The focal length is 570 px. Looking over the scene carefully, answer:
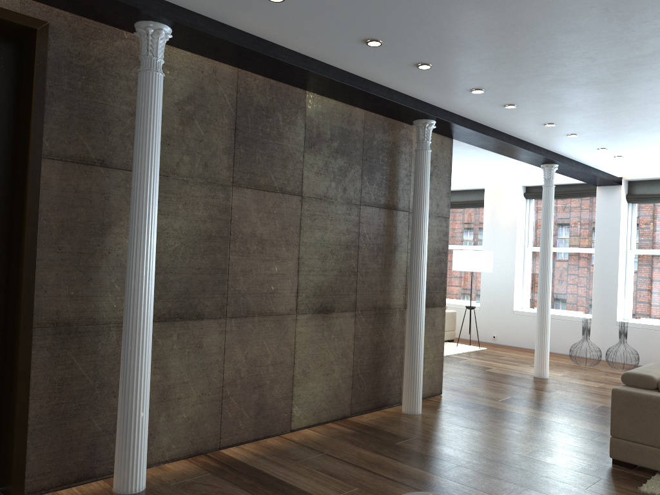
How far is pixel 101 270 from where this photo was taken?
3639 mm

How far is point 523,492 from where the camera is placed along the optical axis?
378 cm

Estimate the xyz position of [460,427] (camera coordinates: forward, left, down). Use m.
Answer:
(5.24, -1.20, 1.64)

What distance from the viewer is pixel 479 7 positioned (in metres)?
3.34

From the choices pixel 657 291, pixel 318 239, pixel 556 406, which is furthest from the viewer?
pixel 657 291

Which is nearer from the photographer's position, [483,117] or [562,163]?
[483,117]

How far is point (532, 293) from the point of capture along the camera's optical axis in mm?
10672

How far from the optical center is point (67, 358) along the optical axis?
3.50 meters

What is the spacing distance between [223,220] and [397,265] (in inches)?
85.7

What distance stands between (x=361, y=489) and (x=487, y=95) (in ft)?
11.3

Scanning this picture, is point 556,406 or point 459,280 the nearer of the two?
point 556,406

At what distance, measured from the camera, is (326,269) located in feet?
16.7

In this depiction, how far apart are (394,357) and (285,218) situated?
2011 millimetres

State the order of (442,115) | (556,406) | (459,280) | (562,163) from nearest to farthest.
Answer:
1. (442,115)
2. (556,406)
3. (562,163)
4. (459,280)

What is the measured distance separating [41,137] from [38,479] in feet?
6.64

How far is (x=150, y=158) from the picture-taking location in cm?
354

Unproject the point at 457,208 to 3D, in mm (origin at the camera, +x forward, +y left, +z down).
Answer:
(11839, -2637, -808)

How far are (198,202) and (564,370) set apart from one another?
6403 millimetres

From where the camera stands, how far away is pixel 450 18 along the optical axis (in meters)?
3.51

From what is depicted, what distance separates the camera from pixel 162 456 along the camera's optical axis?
3975mm

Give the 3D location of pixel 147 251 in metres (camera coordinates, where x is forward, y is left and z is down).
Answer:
(3.53, 1.13, 0.03)

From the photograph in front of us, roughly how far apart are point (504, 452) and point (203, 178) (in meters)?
3.19

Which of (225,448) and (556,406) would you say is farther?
(556,406)
